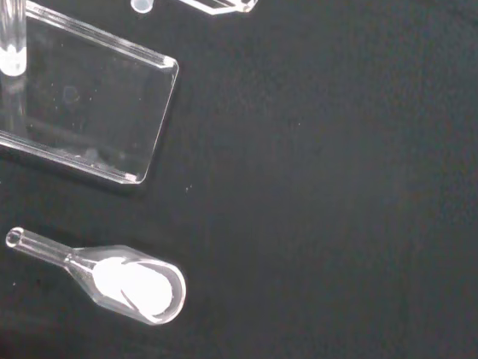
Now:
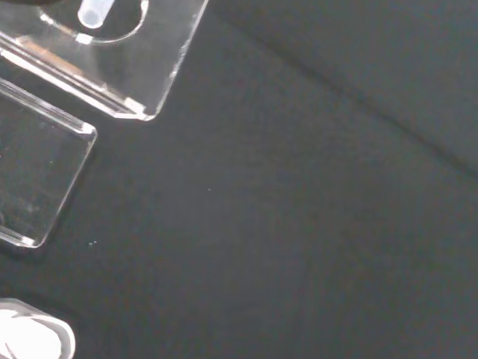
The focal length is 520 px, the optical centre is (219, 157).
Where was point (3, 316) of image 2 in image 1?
[114, 263]
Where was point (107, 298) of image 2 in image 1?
[213, 239]
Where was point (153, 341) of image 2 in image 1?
[265, 280]
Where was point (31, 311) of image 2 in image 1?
[138, 256]
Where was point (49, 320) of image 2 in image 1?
[157, 263]
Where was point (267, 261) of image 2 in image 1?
[377, 192]
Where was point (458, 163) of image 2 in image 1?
out of view
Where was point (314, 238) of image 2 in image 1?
[427, 163]
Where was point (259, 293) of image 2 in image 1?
[371, 225]
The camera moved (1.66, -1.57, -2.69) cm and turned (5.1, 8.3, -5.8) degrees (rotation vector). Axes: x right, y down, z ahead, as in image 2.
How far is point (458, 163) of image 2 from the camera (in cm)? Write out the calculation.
Same point in image 1: out of view, so can't triangulate
Depth ≈ 61.9 cm
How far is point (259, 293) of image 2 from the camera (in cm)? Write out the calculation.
Same point in image 1: (371, 225)
Lens distortion: small
Corrected for the turn = (371, 225) rotated by (-5.1, -8.3, 5.8) degrees = (284, 281)
Disparity in x = 284 − 259 = 25 px
Pixels from centre = 284 − 219 = 65 px
Depth = (focal length × move right − pixels from centre × move ahead) ÷ disparity = (520 × 1.66 − 65 × (-2.69)) ÷ 25 = (863.2 − (-174.85)) ÷ 25 = 1038.05 ÷ 25 = 41.5 cm
